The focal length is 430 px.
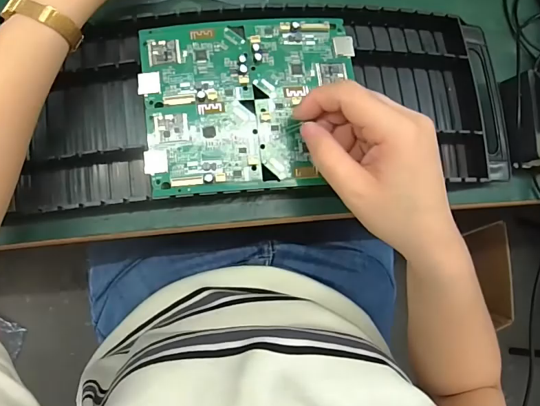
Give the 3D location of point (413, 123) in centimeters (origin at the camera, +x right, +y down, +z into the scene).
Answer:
(7.8, -4.2, 21.4)

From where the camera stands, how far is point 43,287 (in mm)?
947

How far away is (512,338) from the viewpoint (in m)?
1.13

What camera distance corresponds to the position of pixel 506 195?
0.35m

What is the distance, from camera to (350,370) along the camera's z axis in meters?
0.28

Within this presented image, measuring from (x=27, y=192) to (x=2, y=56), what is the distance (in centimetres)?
13.1

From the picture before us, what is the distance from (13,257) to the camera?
3.064 ft

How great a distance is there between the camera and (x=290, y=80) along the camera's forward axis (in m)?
0.28

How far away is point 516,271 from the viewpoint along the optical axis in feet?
3.59

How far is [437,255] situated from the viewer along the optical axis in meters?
0.23

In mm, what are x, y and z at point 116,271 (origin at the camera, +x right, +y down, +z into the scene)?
(-169, 76, 443)

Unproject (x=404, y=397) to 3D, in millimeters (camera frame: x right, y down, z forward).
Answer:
(102, 130, 266)

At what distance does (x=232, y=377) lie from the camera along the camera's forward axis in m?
0.26

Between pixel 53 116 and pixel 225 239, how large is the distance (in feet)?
0.71
